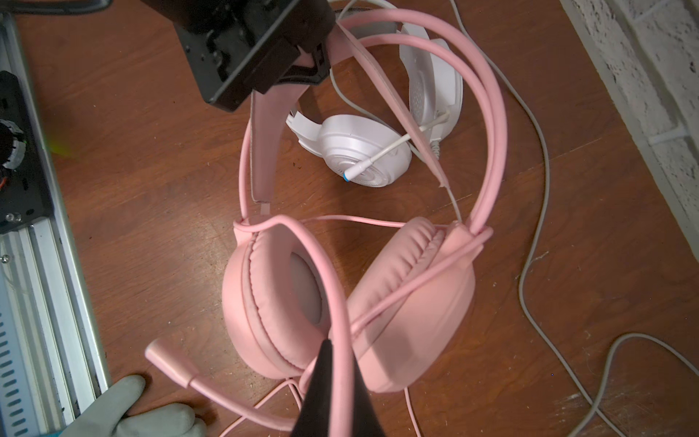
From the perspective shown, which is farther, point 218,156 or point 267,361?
point 218,156

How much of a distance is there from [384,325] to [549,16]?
0.445 metres

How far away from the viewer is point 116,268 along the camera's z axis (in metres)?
0.311

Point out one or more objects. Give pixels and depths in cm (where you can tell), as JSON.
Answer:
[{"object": "pink earcups", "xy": [377, 283], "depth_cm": 12.7}, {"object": "thin grey cable", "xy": [540, 227]}]

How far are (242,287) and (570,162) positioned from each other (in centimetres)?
39.8

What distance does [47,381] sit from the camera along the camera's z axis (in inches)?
11.62

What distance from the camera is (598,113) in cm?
31.1

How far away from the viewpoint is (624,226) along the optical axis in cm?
29.7

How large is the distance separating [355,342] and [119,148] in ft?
1.267

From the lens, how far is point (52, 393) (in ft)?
0.963

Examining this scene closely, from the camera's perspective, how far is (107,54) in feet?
1.119

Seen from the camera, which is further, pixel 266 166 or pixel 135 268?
pixel 135 268

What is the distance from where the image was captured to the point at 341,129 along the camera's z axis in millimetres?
220

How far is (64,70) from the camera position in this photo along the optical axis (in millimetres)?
341

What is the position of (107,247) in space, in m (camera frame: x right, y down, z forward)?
(-0.292, 0.041, 0.314)

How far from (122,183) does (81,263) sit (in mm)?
107

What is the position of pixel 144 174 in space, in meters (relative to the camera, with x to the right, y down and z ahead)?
(-0.250, -0.047, 0.322)

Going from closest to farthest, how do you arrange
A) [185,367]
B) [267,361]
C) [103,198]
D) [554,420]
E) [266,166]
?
[185,367] < [267,361] < [266,166] < [554,420] < [103,198]
